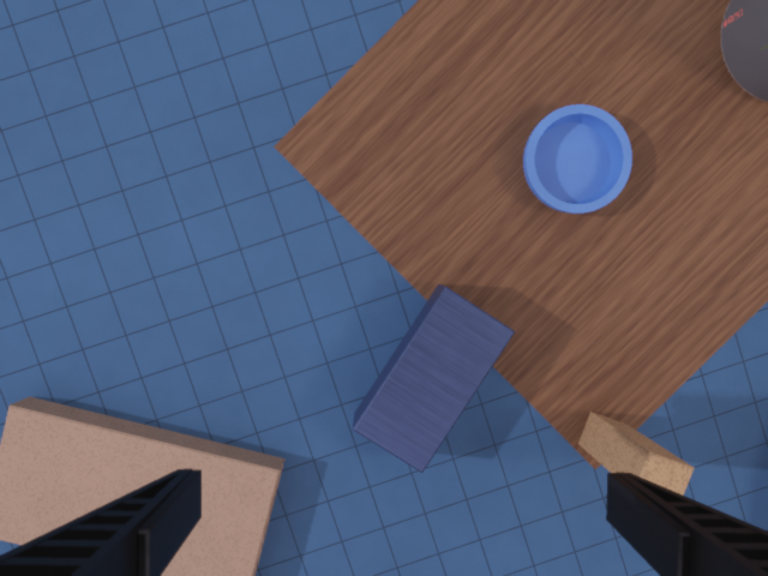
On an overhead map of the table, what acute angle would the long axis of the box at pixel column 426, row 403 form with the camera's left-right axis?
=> 57°
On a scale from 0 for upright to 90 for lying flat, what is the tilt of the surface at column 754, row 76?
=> 0°
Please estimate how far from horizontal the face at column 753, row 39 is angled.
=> 90°
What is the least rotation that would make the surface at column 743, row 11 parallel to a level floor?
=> 90°
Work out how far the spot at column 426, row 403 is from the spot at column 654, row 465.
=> 4 inches
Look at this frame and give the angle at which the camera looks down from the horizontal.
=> 86°
